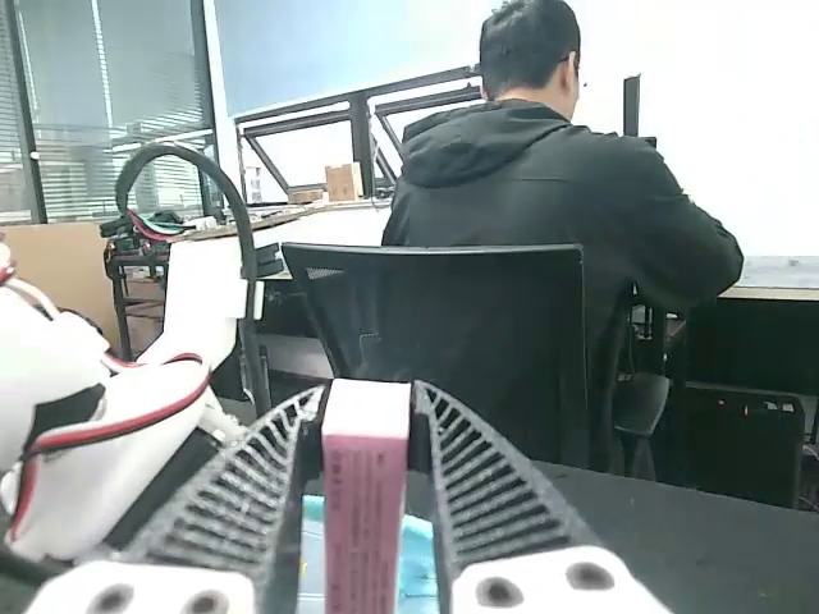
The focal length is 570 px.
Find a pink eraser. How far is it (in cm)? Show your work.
Pixel: (365, 500)
Edge pixels: (326, 496), (404, 499)
Size in the image = √((404 - 326)² + (499 - 496)²) = 78 px
True size ≈ 1.7 cm
Depth = focal length × true size / size in the image = 570 × 1.7 / 78 = 12.4 cm
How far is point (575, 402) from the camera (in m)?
0.780
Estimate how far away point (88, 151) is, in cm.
324.8
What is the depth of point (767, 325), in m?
1.493
